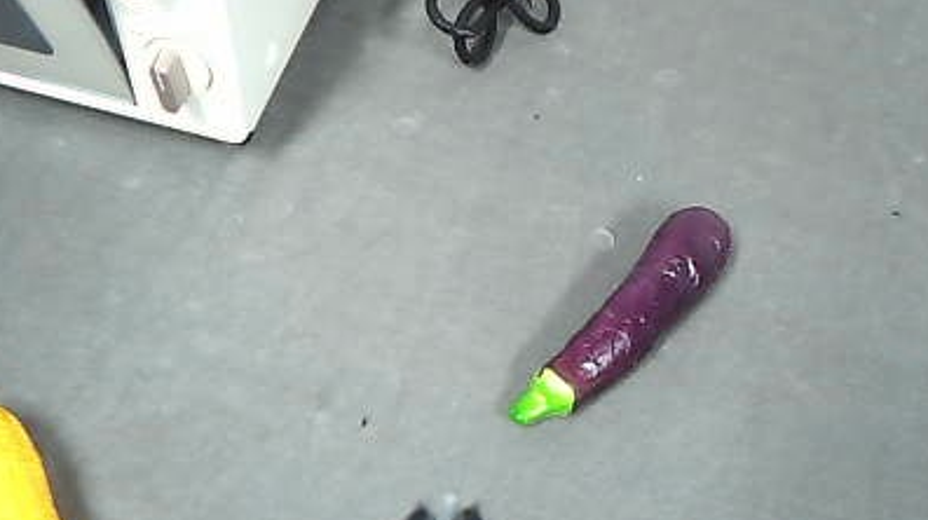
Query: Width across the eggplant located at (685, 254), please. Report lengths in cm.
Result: 3.3cm
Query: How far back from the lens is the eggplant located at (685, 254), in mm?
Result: 559mm
